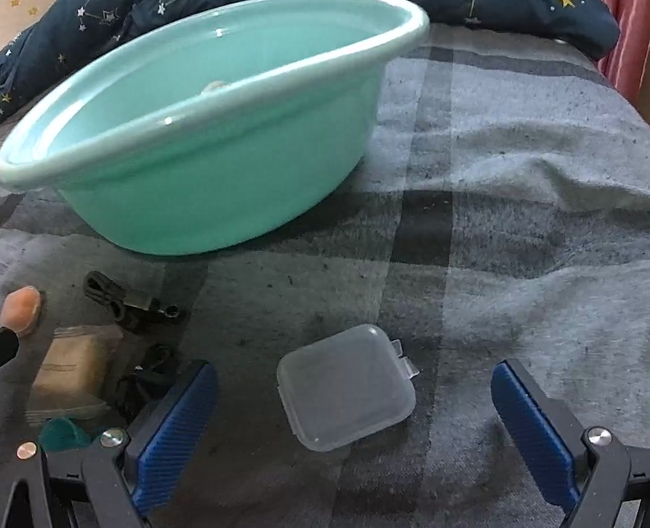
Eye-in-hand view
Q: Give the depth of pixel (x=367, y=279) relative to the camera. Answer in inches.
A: Somewhere near 6.2 in.
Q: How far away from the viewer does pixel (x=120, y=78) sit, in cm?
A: It's about 23.4 cm away.
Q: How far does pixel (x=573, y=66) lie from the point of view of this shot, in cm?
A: It's 30.1 cm away.
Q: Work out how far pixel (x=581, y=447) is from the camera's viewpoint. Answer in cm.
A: It's roughly 5.8 cm from the lens.
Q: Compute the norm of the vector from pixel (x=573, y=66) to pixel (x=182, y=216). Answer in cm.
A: Around 45.6 cm.
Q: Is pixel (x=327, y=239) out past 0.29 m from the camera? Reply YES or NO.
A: NO.
